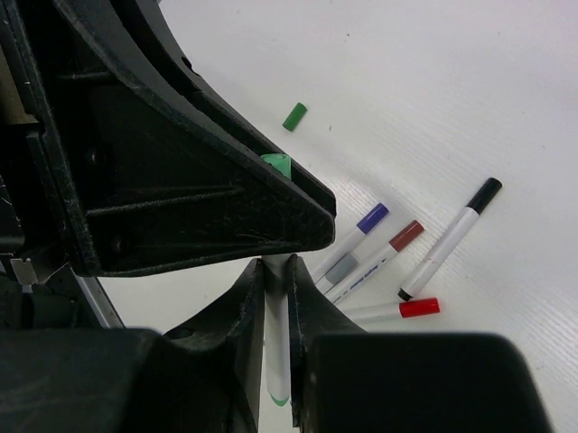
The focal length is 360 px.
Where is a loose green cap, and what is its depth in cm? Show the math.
Location: (295, 116)
Endpoints: (286, 129), (303, 105)
Size in the image = sqrt((303 - 286)**2 + (129 - 105)**2) = 29 px
True size ~ 3.1 cm
Depth = focal length * true size / size in the image = 360 * 3.1 / 29 = 38.5 cm
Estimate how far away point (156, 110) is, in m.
0.098
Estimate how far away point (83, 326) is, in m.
0.454
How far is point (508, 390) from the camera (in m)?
0.031
